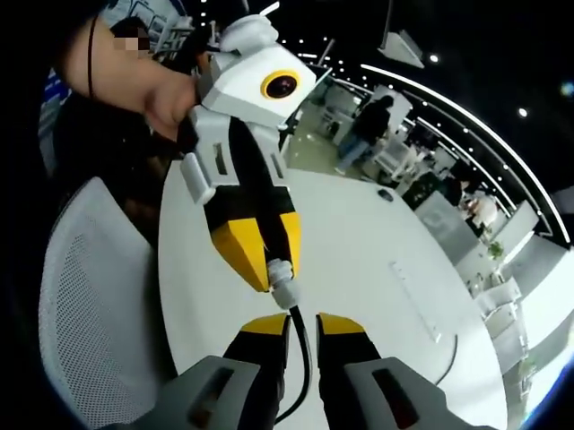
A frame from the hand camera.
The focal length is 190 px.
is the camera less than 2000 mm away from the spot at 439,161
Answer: Nope.
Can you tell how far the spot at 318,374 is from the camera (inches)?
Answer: Roughly 9.1 in from the viewpoint.
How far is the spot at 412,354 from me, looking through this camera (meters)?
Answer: The camera is 0.309 m from the spot at 412,354.
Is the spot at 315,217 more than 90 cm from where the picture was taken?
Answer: Nope.
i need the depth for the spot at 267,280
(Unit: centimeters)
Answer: It's roughly 10.8 cm from the lens.
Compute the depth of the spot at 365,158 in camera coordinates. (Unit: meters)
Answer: The spot at 365,158 sits about 3.323 m away.
